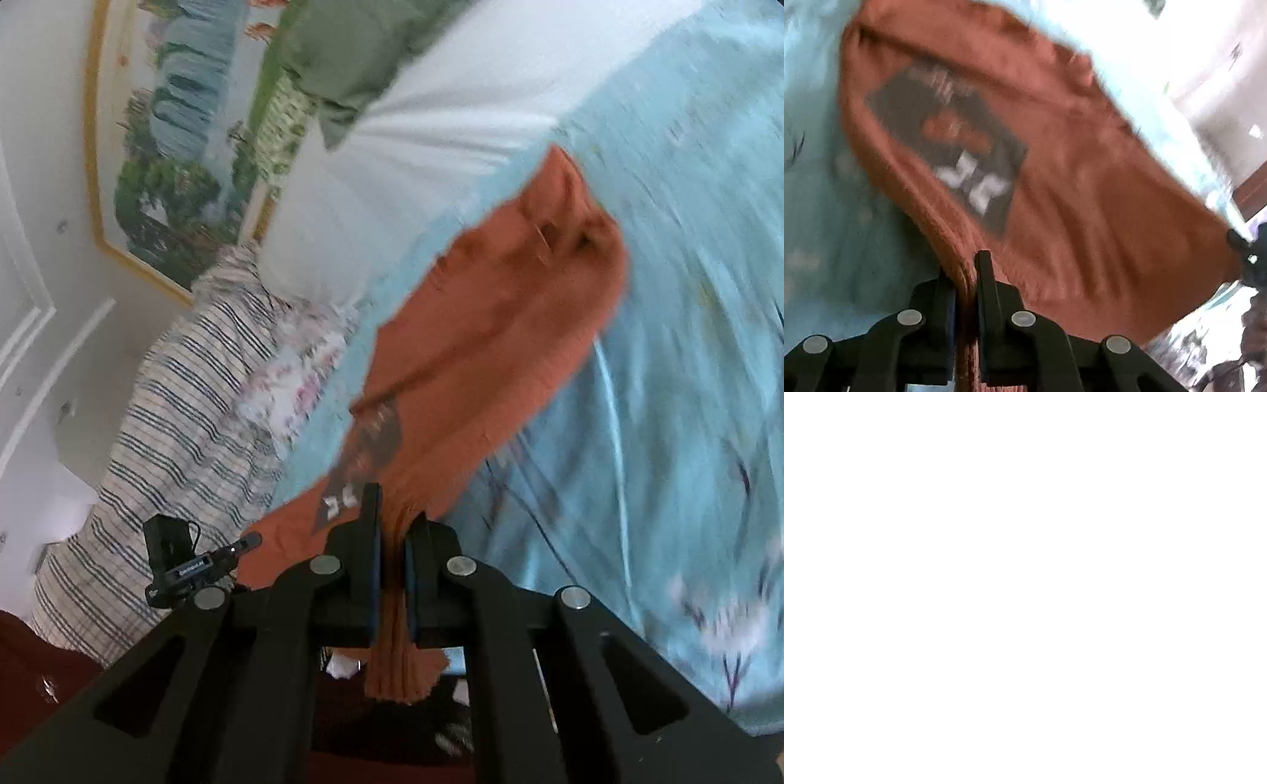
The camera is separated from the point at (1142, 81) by 88.0 centimeters.
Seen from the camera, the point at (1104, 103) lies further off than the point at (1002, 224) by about 30.7 centimeters.
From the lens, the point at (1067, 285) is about 22.4 centimeters away.
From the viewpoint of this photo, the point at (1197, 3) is 88.3 centimeters away.
